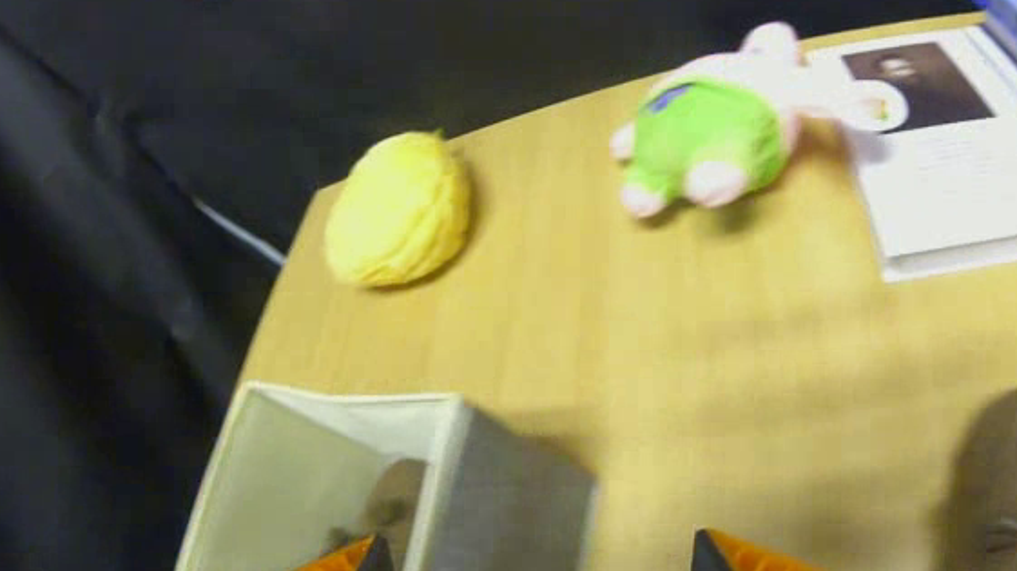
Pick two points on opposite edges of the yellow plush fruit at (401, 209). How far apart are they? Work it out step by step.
Real size ~ 14.1 cm
Opposite edges: (330, 209), (470, 209)
Size in the image = 470 - 330 = 140 px
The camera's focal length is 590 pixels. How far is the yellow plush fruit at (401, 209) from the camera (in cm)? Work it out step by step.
Depth = focal length * real size / size in the image = 590 * 14.1 / 140 = 59.4 cm
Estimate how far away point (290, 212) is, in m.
1.10
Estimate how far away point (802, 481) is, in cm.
33.1
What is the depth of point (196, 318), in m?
1.01
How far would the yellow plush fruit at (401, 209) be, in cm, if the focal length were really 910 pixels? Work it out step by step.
Depth = focal length * real size / size in the image = 910 * 14.1 / 140 = 91.7 cm
